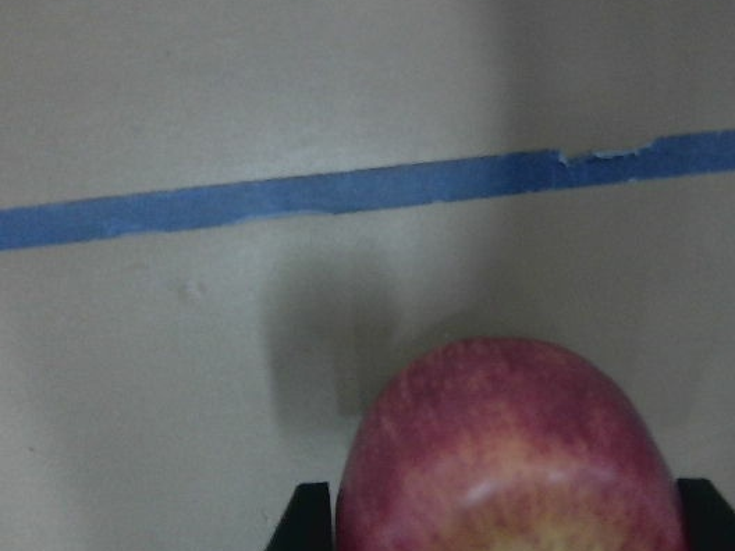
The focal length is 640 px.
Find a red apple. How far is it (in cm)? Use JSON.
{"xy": [508, 477], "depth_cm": 12.2}
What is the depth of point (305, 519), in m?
0.131
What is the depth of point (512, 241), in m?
0.163
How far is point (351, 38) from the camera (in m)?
0.150
